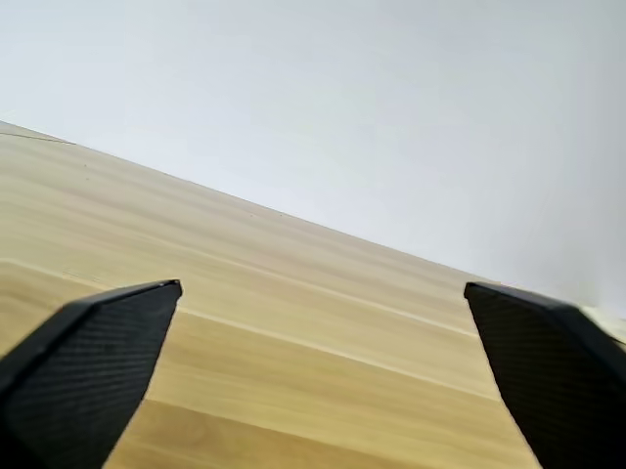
Question: Which is the more faraway one, the point at x=74, y=88 or the point at x=586, y=288?
Answer: The point at x=586, y=288

Question: Which is the more faraway one, the point at x=97, y=420 or the point at x=500, y=77?
Answer: The point at x=500, y=77

Question: please estimate depth for the point at x=430, y=31
Answer: About 46 centimetres

Question: What distance is the point at x=175, y=30 from the camera at?
Answer: About 46 centimetres

